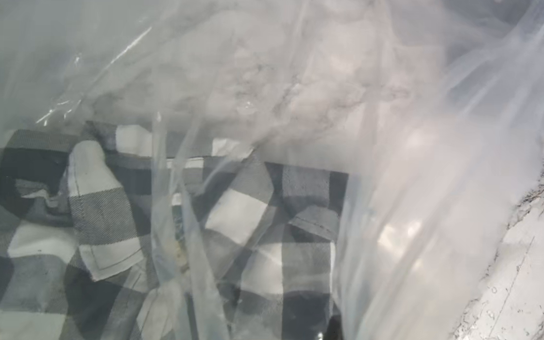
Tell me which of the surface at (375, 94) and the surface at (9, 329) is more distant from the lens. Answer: the surface at (375, 94)
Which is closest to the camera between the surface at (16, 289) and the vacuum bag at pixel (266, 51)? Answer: the surface at (16, 289)
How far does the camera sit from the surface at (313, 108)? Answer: 0.309 m
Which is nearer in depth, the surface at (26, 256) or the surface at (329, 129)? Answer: the surface at (26, 256)
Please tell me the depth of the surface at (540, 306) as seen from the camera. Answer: 0.299 m
